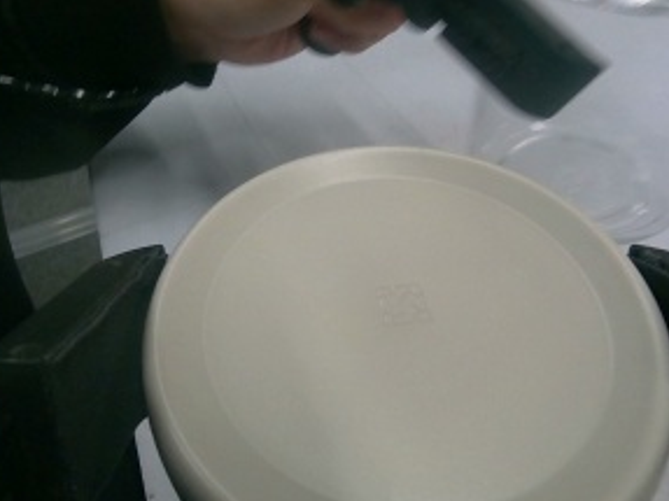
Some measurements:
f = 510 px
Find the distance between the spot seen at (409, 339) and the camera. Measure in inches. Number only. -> 2.9
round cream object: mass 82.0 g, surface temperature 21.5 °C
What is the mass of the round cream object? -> The round cream object has a mass of 82.0 g.
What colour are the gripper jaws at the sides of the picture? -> The gripper jaws are black.
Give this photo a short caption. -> Gripper around a round cream object
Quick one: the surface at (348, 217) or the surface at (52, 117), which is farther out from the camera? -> surface at (52, 117)
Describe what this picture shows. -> A round cream object with a small raised mark in its middle sits between two dark gripper jaws over a white surface, with a person's hand and a dark blocky object near the top and a clear round item behind.
